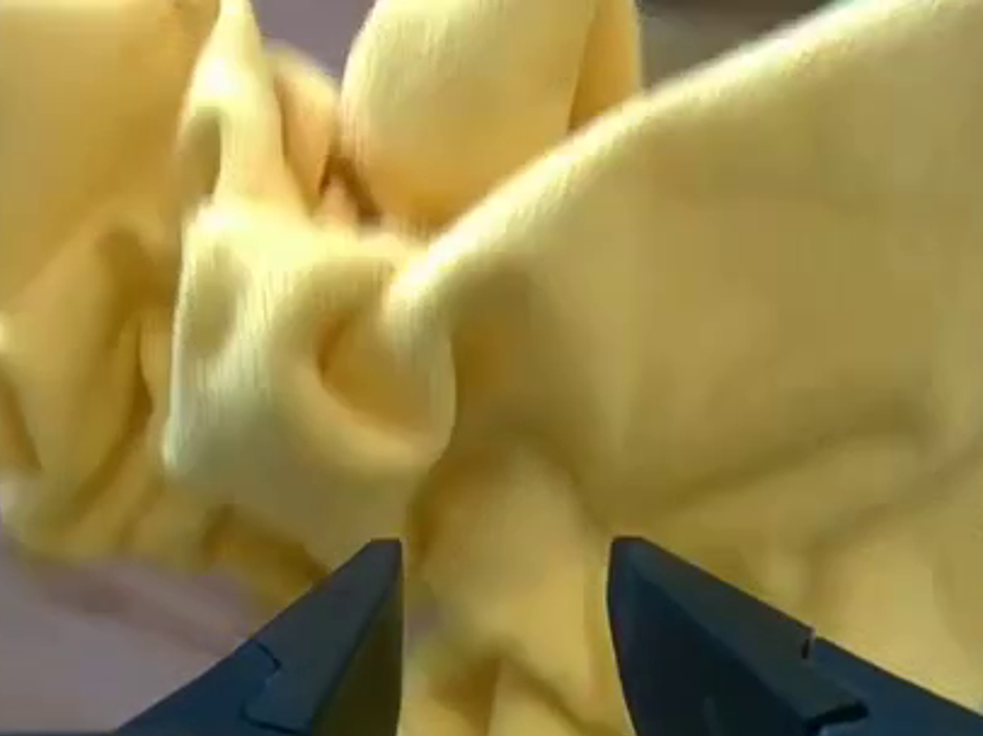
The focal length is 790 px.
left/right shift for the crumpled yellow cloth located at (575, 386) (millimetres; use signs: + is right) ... +12
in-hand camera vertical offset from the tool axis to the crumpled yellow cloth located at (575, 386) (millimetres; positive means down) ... -16
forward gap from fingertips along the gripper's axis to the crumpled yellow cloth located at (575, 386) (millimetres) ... 35
